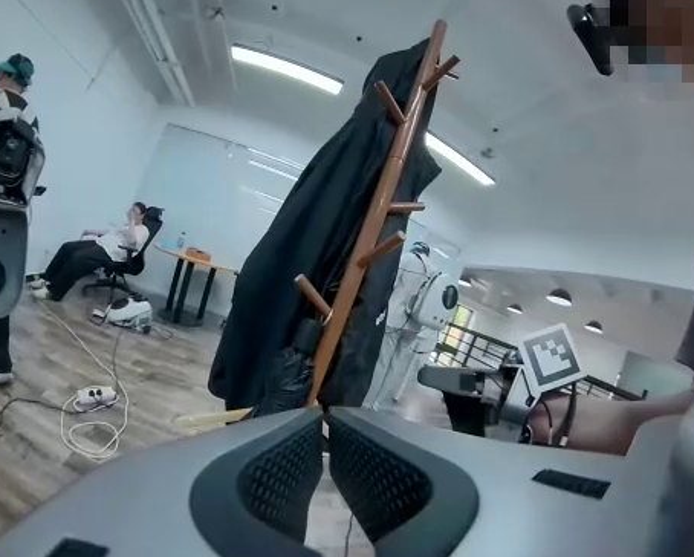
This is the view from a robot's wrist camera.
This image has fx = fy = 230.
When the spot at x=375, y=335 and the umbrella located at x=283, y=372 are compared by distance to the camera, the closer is the umbrella located at x=283, y=372.
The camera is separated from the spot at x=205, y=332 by 2.24 meters.
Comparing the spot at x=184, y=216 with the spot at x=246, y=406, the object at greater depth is the spot at x=184, y=216.
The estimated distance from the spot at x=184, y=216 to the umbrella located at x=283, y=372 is 3.28 meters.
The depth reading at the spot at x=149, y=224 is 2.20 meters.
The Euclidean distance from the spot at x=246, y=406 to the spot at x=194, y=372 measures 1.46 meters.
